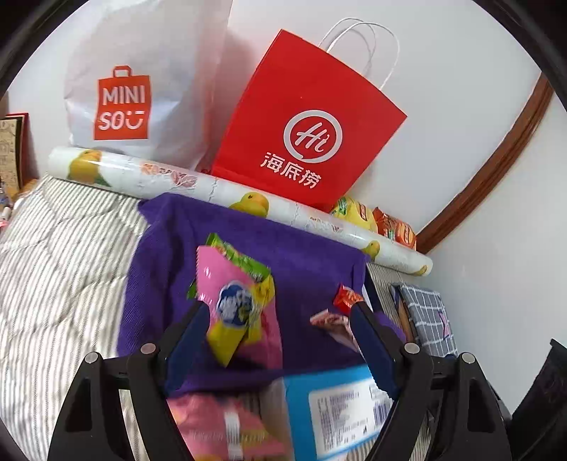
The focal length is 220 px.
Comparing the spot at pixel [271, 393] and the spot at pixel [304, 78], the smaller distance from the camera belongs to the spot at pixel [271, 393].
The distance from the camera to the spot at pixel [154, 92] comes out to 172 mm.
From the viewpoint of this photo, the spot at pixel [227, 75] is 275 mm away.
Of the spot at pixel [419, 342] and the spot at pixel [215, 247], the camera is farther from the spot at pixel [419, 342].
